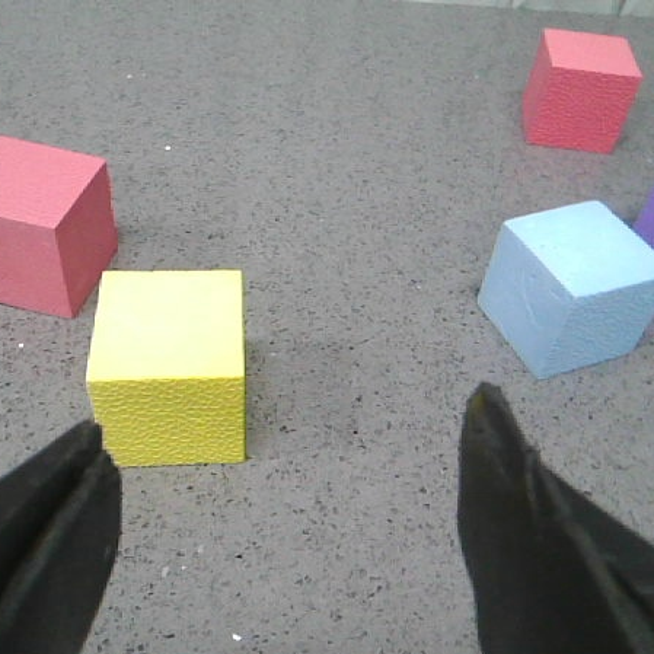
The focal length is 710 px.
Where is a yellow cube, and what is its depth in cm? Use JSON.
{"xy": [166, 364], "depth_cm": 27.6}
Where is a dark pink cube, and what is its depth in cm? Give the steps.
Pixel: (28, 211)
Edge pixels: (7, 303), (43, 145)
Span in pixels = √((43 - 7)² + (303 - 145)²) = 162 px
Real span ≈ 8.3 cm
Depth = focal length × real span / span in pixels = 710 × 8.3 / 162 = 36.4 cm
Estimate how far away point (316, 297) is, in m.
0.395
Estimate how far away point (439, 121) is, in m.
0.539
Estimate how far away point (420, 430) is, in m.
0.336
